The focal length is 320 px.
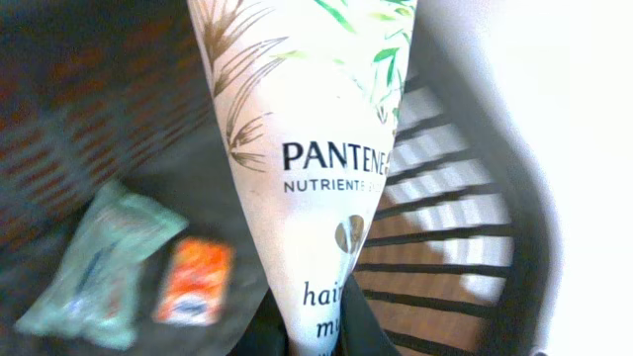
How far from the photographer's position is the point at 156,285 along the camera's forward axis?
12.00 inches

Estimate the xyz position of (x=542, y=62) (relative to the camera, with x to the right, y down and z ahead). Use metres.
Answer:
(0.220, -0.114, 0.312)

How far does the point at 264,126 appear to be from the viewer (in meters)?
0.072

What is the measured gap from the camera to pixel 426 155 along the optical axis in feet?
0.913

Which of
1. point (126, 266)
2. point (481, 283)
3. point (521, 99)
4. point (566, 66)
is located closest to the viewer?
point (481, 283)

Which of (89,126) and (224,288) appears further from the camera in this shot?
(224,288)

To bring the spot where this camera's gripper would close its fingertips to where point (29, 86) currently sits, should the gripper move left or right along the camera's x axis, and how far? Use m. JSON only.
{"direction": "left", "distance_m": 0.120}

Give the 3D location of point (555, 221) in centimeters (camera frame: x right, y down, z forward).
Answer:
(18.2, 3.2, 24.4)

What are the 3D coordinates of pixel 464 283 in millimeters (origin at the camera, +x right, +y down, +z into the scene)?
(116, 83, 253)

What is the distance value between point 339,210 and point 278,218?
1.4 centimetres

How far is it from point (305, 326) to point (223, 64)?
61mm

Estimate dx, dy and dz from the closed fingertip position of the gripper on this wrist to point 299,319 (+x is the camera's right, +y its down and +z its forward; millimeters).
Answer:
(-3, -4, -29)

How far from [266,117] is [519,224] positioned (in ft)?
0.797

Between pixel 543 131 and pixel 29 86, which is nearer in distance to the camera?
pixel 29 86

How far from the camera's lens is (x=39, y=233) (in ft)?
0.841

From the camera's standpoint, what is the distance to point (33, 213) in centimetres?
22.3

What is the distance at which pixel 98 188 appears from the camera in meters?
0.272

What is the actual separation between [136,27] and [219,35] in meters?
0.110

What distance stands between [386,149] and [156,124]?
230 mm

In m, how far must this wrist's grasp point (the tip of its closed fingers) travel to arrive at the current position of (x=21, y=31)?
0.135

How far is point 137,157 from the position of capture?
0.286 metres

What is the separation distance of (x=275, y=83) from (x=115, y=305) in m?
0.278

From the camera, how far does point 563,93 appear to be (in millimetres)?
317

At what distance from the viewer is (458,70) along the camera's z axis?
0.226 meters

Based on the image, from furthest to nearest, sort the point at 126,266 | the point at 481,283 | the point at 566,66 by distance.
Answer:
the point at 566,66
the point at 126,266
the point at 481,283

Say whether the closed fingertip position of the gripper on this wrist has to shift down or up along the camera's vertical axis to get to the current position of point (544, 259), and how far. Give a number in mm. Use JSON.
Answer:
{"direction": "down", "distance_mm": 24}

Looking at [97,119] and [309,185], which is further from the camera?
[97,119]
